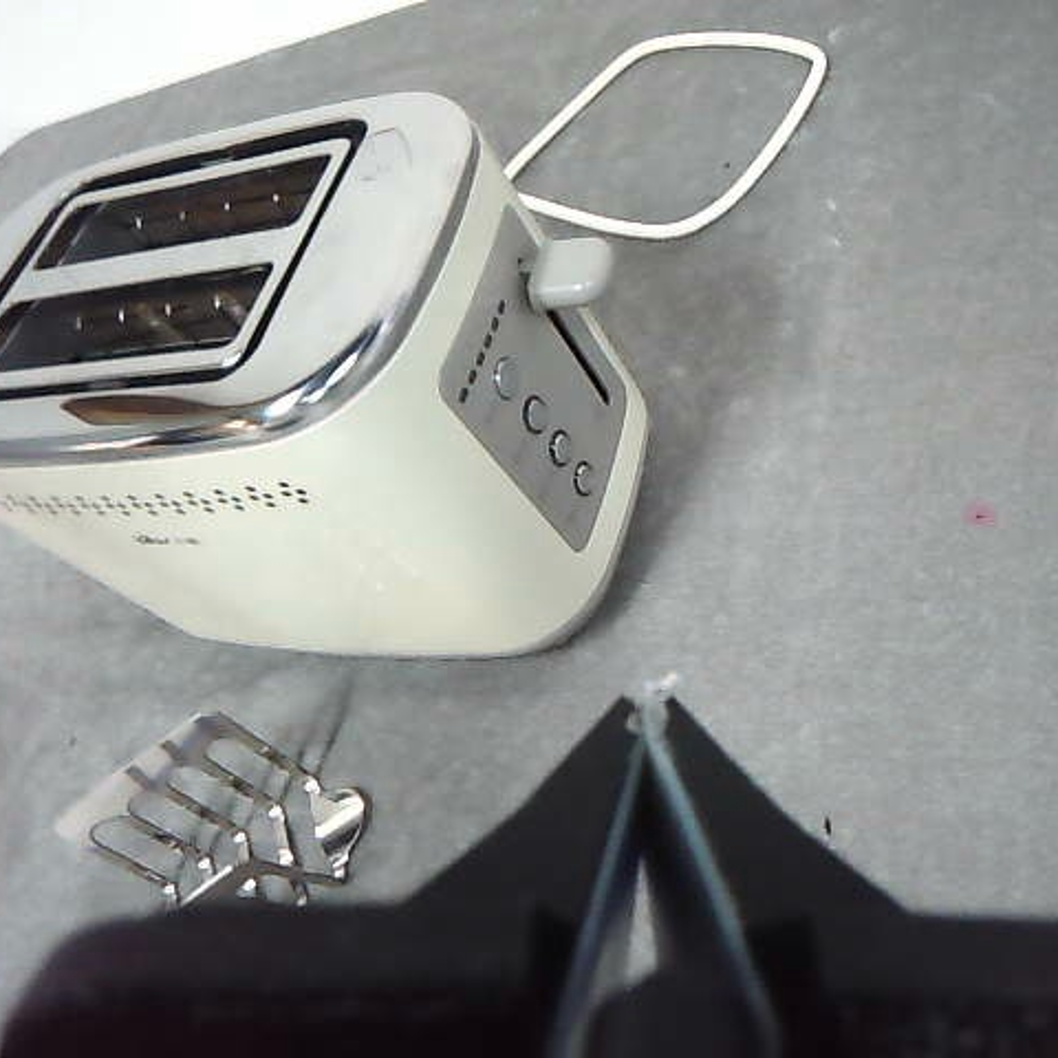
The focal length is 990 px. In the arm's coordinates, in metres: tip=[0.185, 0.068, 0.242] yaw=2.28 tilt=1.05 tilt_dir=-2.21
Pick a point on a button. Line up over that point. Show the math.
Button: pixel (560, 446)
Spot straight below the gripper: below the picture
Error right in the picture ≈ -0.094 m
Error up in the picture ≈ 0.196 m
Picture right, in the arm's axes = (cos(yaw), sin(yaw)) = (cos(2.28), sin(2.28)) = (-0.651, 0.759)
Picture up, in the arm's axes = (-sin(yaw), cos(yaw)) = (-0.759, -0.651)
Move = error right × picture right + error up × picture up = -0.094 × (-0.651, 0.759) + 0.196 × (-0.759, -0.651) = (-0.088, -0.199) m
Goal = tip + move = (0.185, 0.068) + (-0.088, -0.199) = (0.097, -0.131) m
Distance to move = √((-0.088)² + (-0.199)²) = 0.218 m
Lined up before moving (within 0.02 m)? 0.218 ≥ 0.02, so no
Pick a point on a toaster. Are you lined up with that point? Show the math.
Toaster: pixel (281, 369)
Spot straight below the gripper: below the picture
Error right in the picture ≈ -0.138 m
Error up in the picture ≈ 0.160 m
Picture right, in the arm's axes = (cos(yaw), sin(yaw)) = (cos(2.28), sin(2.28)) = (-0.651, 0.759)
Picture up, in the arm's axes = (-sin(yaw), cos(yaw)) = (-0.759, -0.651)
Move = error right × picture right + error up × picture up = -0.138 × (-0.651, 0.759) + 0.160 × (-0.759, -0.651) = (-0.032, -0.209) m
Goal = tip + move = (0.185, 0.068) + (-0.032, -0.209) = (0.153, -0.141) m
Distance to move = √((-0.032)² + (-0.209)²) = 0.211 m
Lined up (within 0.02 m)? 0.211 ≥ 0.02, so no
